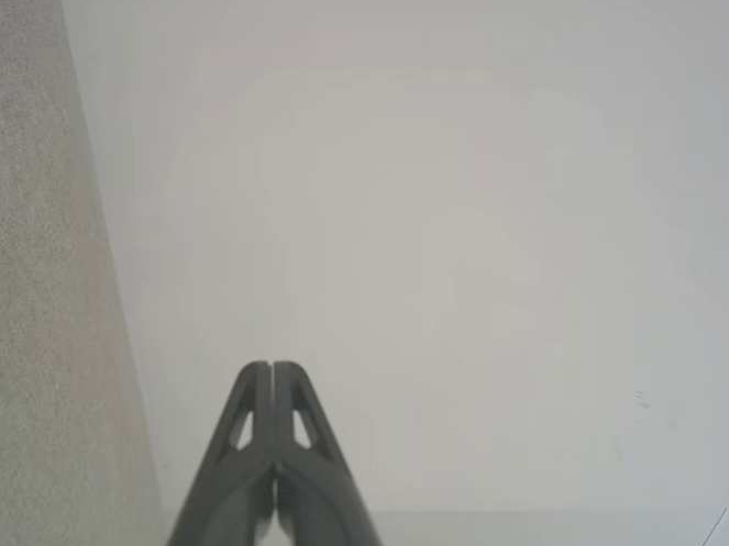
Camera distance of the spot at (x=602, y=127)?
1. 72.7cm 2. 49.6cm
2
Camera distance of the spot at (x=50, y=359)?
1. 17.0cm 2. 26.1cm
2
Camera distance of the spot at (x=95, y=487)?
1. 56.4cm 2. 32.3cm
2
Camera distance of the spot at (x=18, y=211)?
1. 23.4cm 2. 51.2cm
1
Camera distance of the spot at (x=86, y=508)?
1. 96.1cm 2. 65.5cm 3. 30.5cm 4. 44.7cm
3
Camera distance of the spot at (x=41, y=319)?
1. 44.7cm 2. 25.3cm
2
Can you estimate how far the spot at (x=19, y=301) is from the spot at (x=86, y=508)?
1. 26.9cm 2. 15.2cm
2
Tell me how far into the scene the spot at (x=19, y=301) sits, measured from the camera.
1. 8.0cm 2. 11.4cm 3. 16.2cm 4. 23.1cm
4
